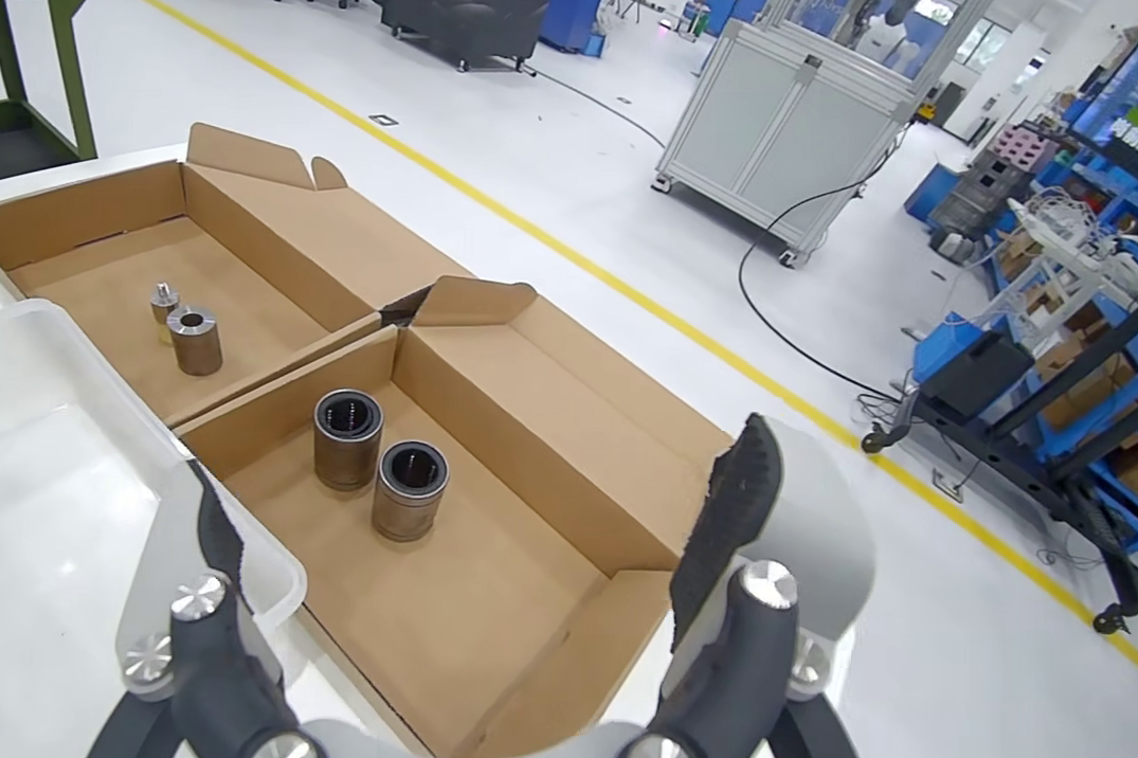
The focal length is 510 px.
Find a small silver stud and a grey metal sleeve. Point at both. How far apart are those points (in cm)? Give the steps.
Small silver stud: pixel (163, 301), depth ≈ 44.1 cm
Grey metal sleeve: pixel (197, 343), depth ≈ 43.0 cm
Difference across the image ≈ 5.6 cm
Depth difference = 44.1 − 43.0 = 1.1 cm
Straight-line distance = √(difference across the image² + depth difference²) = √(5.6² + 1.1²) = 5.7 cm
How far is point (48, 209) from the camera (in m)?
0.470
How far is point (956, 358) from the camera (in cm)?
166.7
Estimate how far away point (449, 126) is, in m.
2.618
